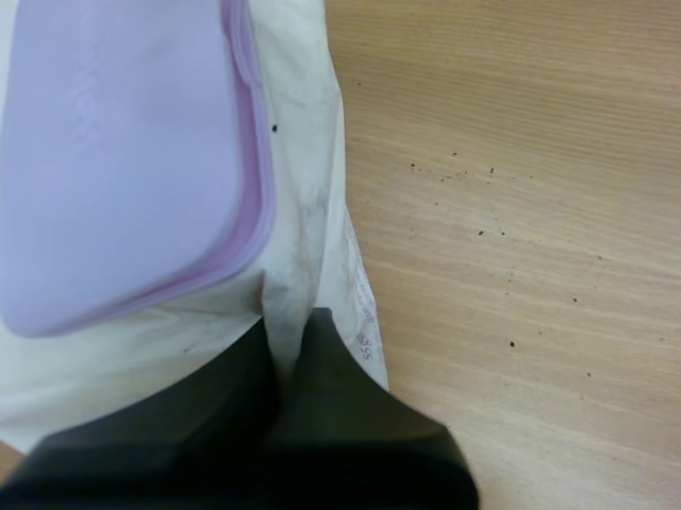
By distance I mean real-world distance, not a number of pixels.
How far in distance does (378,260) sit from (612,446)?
100mm

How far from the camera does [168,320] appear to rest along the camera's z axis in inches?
5.63

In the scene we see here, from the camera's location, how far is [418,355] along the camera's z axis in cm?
14.7

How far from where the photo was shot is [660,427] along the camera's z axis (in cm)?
13.6

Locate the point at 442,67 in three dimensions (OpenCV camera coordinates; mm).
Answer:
(46, -91, 200)

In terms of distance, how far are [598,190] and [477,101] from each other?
6.6cm

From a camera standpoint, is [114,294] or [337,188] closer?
[114,294]

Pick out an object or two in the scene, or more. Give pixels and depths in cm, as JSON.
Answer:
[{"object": "wooden table", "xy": [511, 213], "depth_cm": 16.8}, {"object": "white wet wipes pack", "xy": [310, 213], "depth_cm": 15.3}, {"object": "lilac lid", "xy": [118, 149], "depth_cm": 14.3}]

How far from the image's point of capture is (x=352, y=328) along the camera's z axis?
15.3cm

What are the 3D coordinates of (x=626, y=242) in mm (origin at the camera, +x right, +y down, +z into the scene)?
(110, -4, 162)

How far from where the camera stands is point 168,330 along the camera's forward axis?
143mm

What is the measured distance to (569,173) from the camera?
0.175 meters

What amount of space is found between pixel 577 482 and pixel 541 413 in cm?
2.2

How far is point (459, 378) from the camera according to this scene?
0.144 m

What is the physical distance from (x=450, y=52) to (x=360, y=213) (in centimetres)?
10.1

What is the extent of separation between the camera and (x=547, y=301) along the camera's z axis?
15.4cm

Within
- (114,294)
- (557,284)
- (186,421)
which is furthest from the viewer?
(557,284)

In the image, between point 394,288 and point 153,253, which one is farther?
point 394,288
